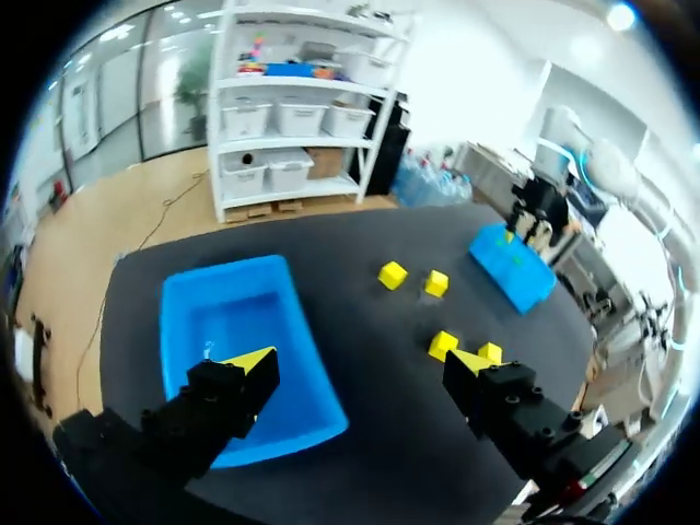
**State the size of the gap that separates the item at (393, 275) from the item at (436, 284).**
1.8 inches.

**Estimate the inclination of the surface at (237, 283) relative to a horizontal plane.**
88 deg.

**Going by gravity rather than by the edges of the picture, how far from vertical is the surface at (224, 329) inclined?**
89 deg.

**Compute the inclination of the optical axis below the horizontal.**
46 deg.

